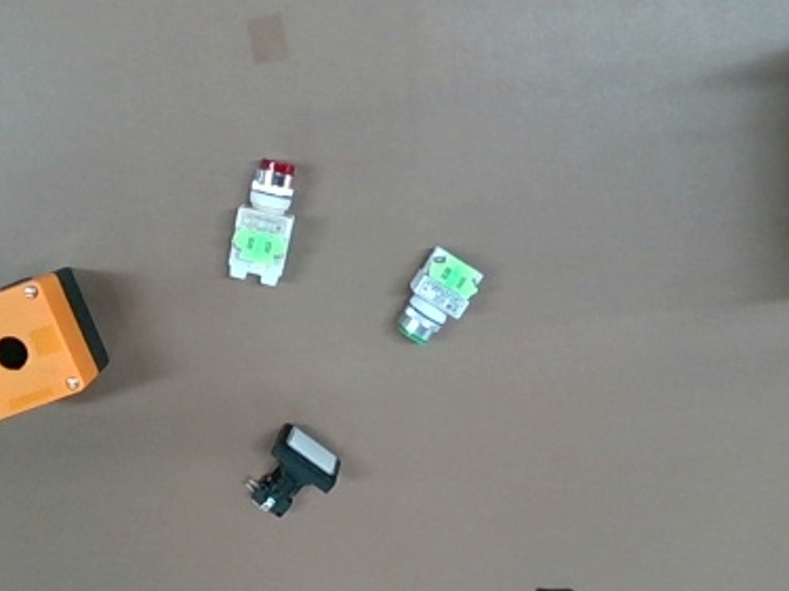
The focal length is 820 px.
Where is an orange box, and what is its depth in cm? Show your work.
Pixel: (28, 348)
Endpoints: (2, 288), (47, 402)
Size in the image = sqrt((47 - 2)^2 + (402 - 288)^2) = 123 px
Actual size ≈ 7.8 cm
Depth = focal length * actual size / size in the image = 820 * 7.8 / 123 = 52.0 cm
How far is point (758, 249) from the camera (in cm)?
58.0
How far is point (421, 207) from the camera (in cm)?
56.9
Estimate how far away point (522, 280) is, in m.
0.581
